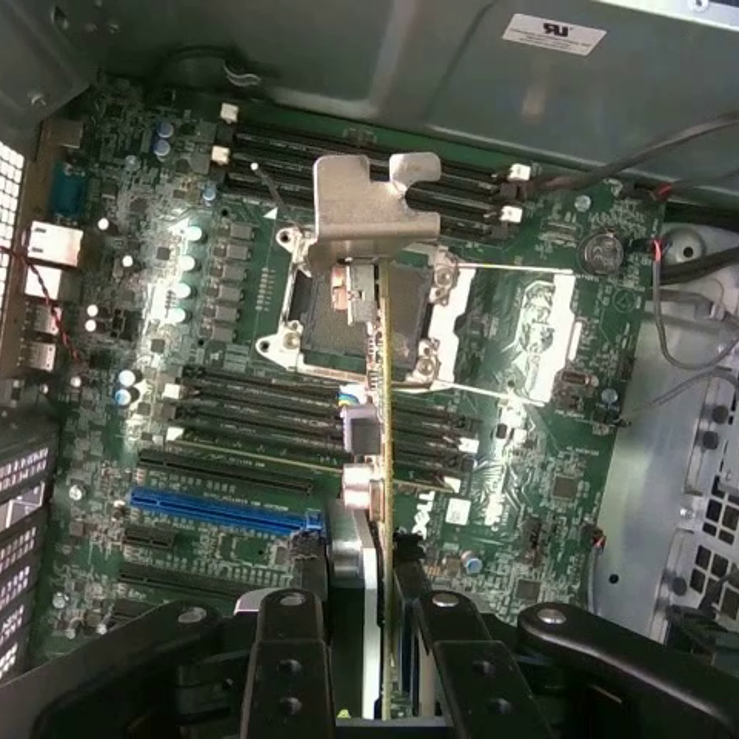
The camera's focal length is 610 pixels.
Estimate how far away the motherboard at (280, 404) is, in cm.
31.0
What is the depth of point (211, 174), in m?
0.289
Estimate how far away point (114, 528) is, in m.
0.315
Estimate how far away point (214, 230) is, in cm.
30.4
